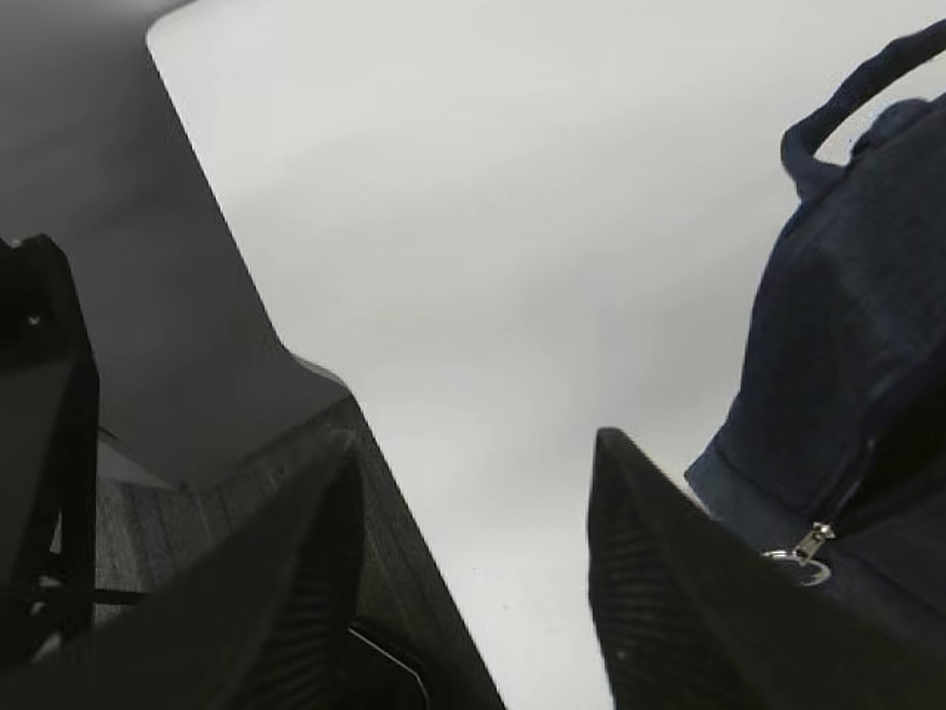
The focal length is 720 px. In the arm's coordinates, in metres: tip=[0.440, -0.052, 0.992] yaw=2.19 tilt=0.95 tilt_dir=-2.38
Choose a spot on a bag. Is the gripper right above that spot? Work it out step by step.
Bag: pixel (822, 469)
Where the gripper would land: (566, 641)
Offset right in the image: about 0.089 m
Offset up in the image: about 0.034 m
Image right, in the arm's axes = (cos(yaw), sin(yaw)) = (cos(2.19), sin(2.19)) = (-0.580, 0.814)
Image up, in the arm's axes = (-sin(yaw), cos(yaw)) = (-0.814, -0.580)
Move = offset right * image right + offset up * image up = 0.089 * (-0.580, 0.814) + 0.034 * (-0.814, -0.580) = (-0.079, 0.053) m
New position = tip + move = (0.440, -0.052) + (-0.079, 0.053) = (0.361, 0.001) m
Length of the move = sqrt((-0.079)^2 + 0.053^2) = 0.095 m
Lined up (within 0.02 m)? 0.095 >= 0.02, so no
